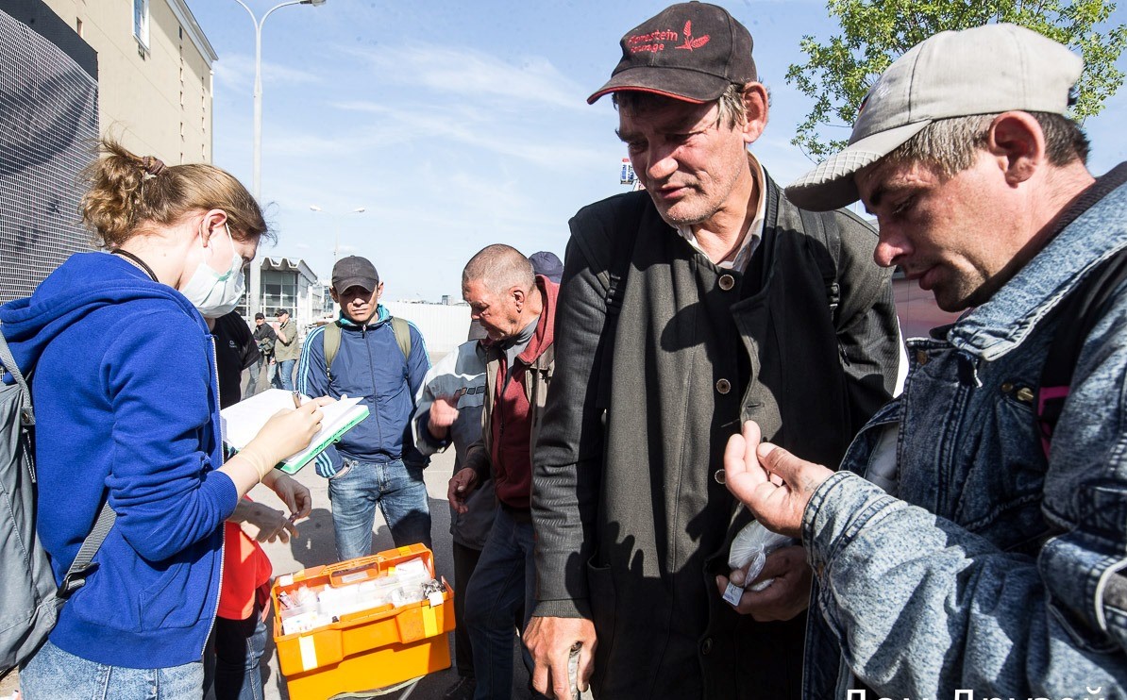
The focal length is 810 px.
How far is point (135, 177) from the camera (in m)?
1.389
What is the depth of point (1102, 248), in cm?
75.9
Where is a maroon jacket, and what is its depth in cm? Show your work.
Location: (515, 408)
Opposite edges: (497, 496), (545, 277)
Span in pixels = √((545 − 497)² + (496 − 277)²) = 224 px
Real span ≈ 55.9 cm
Distance from the camera = focal length × real span / span in pixels = 810 × 55.9 / 224 = 202.1 cm
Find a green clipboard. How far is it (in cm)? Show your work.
Location: (324, 441)
Opposite edges: (282, 470), (366, 409)
Span in pixels = √((366 − 282)² + (470 − 409)²) = 104 px
Real span ≈ 20.1 cm
Distance from the camera = focal length × real span / span in pixels = 810 × 20.1 / 104 = 156.5 cm
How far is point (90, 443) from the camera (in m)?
1.175
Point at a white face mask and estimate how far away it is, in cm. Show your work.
Location: (216, 285)
Opposite edges: (201, 313), (233, 239)
Span in pixels = √((233 − 201)² + (313 − 239)²) = 81 px
Real span ≈ 14.9 cm
Distance from the camera = focal length × real span / span in pixels = 810 × 14.9 / 81 = 149.0 cm
